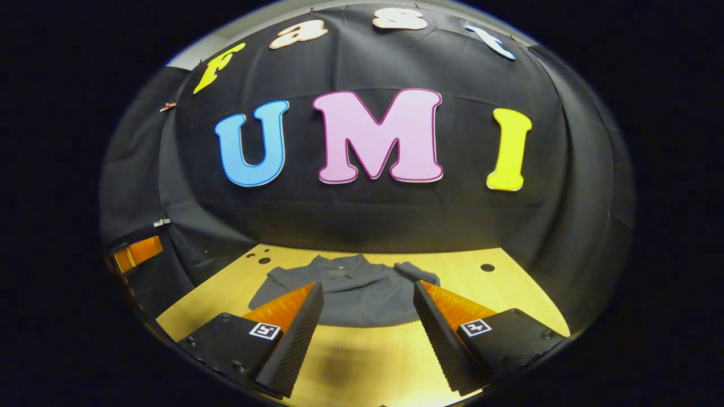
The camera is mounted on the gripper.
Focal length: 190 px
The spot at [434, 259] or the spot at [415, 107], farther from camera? The spot at [434, 259] is the more distant one.
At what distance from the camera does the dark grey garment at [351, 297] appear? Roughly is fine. Close to 451 millimeters.
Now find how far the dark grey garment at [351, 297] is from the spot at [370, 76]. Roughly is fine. My estimate is 736 millimeters.
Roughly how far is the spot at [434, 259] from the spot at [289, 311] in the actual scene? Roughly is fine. I'd say 652 millimeters.
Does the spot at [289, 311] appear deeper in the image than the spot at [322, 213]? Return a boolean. False
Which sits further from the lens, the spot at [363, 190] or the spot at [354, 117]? The more distant is the spot at [363, 190].
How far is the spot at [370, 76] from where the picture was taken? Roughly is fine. It's 410 millimeters away.
